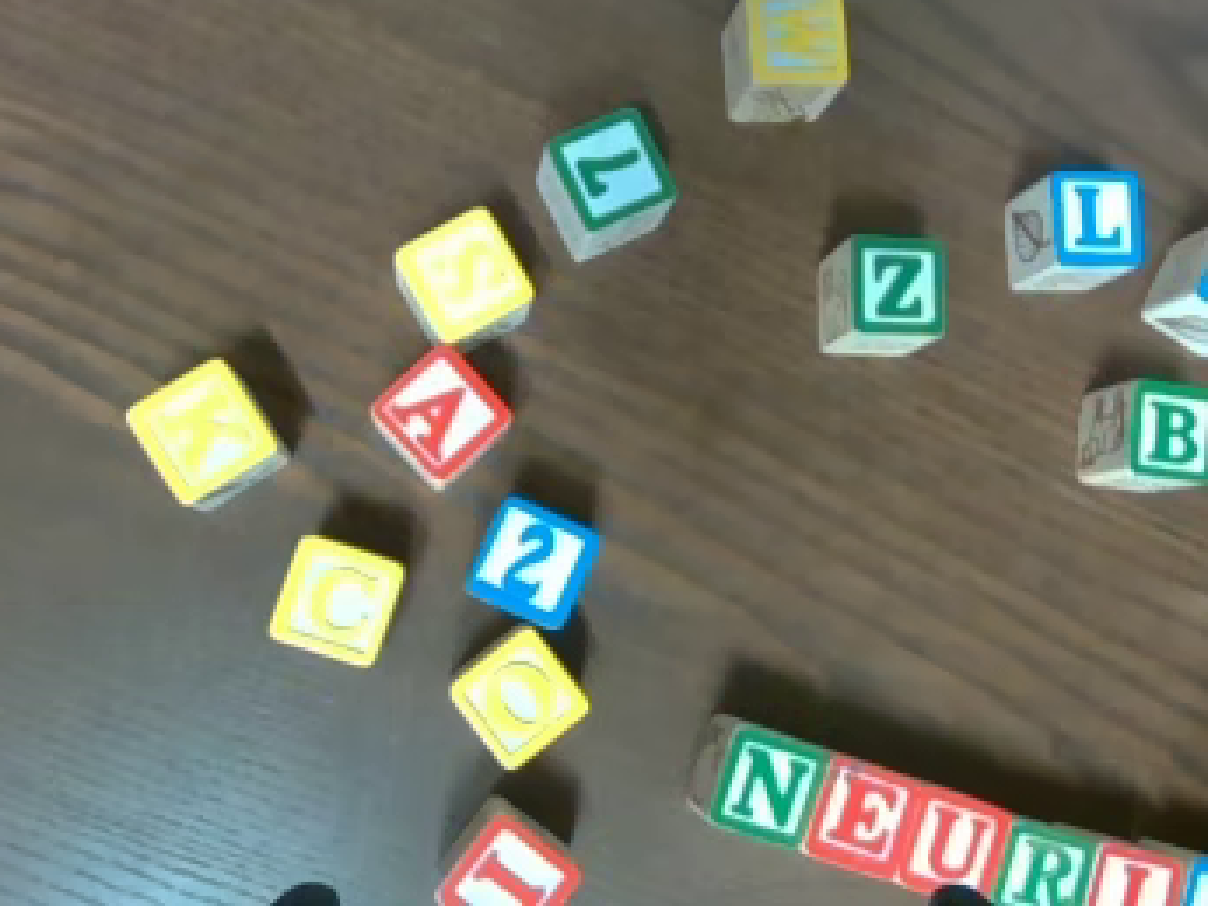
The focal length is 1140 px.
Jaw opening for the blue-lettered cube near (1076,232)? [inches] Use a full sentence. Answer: To fit around the blue-lettered cube near (1076,232), the fingers should spread 1.6 in.
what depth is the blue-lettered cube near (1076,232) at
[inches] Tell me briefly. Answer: The blue-lettered cube near (1076,232) sits 13.8 in from the camera.
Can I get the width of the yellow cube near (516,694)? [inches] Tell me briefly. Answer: The yellow cube near (516,694) has a width of 1.2 in.
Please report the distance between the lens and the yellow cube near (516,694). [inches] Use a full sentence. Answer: The picture puts the yellow cube near (516,694) at a depth of 12.5 in.
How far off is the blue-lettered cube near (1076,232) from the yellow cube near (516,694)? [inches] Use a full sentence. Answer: Measured in 3D, the distance from the yellow cube near (516,694) to the blue-lettered cube near (1076,232) is 8.7 in.
